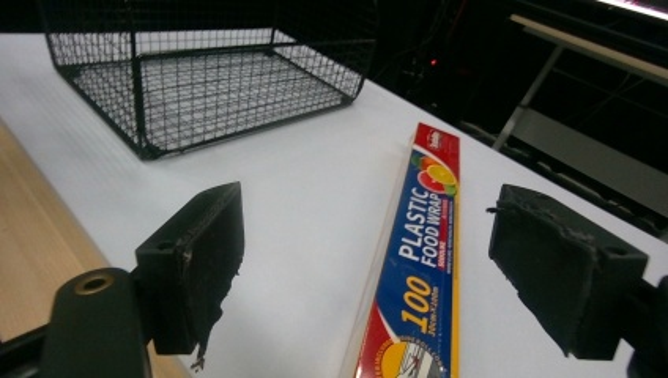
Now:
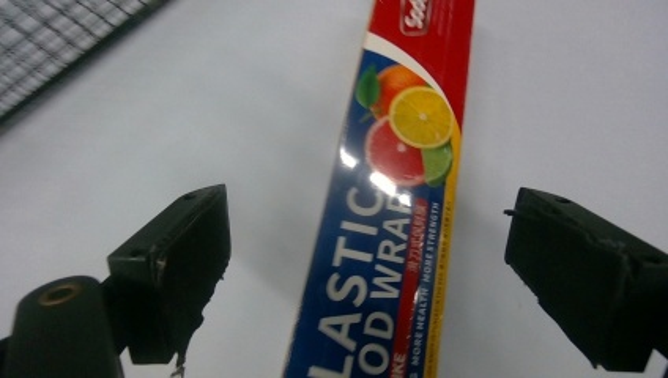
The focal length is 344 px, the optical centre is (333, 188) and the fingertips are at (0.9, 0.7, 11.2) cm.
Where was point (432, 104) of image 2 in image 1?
[445, 172]
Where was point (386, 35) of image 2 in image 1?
[422, 146]
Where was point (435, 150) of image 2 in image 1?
[448, 185]
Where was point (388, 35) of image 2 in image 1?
[422, 146]
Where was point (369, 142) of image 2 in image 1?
[419, 177]
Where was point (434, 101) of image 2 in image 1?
[445, 171]
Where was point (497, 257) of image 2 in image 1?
[482, 258]
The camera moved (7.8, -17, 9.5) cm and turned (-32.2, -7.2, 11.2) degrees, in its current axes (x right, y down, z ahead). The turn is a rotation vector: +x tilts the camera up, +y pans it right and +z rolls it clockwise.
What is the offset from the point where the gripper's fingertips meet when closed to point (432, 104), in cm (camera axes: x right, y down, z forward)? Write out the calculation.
Match in image 1: (445, 172)
Lens distortion: small
With the camera's turn undone = (445, 172) rotated by (32.2, 7.2, -11.2) degrees = (501, -96)
Disparity in y = -96 − 104 = -200 px
Pixels from centre = -96 − 188 = -284 px
Depth = (focal length × move down − pixels from centre × move ahead) / disparity = (344 × (-17) − (-284) × 9.5) / (-200) = (-5848 − (-2698)) / (-200) = -3150 / (-200) = 15.8 cm
Right of the camera = (x − centre x) × depth / focal length = (432 − 333) × 15.8 / 344 = 4.5 cm
Down from the camera = (y − centre y) × depth / focal length = (104 − 188) × 15.8 / 344 = -3.9 cm
Offset = (right, down, depth) − fingertips = (4.5, -3.9, 15.8) − (0.9, 0.7, 11.2) = (3.6, -4.6, 4.6) cm
Between the fingers? no
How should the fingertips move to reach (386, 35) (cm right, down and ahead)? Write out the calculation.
Match in image 1: (422, 146)
Lens distortion: small
With the camera's turn undone = (422, 146) rotated by (32.2, 7.2, -11.2) degrees = (469, -131)
Disparity in y = -131 − 35 = -166 px
Pixels from centre = -131 − 188 = -319 px
Depth = (focal length × move down − pixels from centre × move ahead) / disparity = (344 × (-17) − (-319) × 9.5) / (-166) = (-5848 − (-3030.5)) / (-166) = -2817.5 / (-166) = 17.0 cm
Right of the camera = (x − centre x) × depth / focal length = (386 − 333) × 17.0 / 344 = 2.6 cm
Down from the camera = (y − centre y) × depth / focal length = (35 − 188) × 17.0 / 344 = -7.6 cm
Offset = (right, down, depth) − fingertips = (2.6, -7.6, 17.0) − (0.9, 0.7, 11.2) = (1.7, -8.3, 5.8) cm
Between the fingers? no
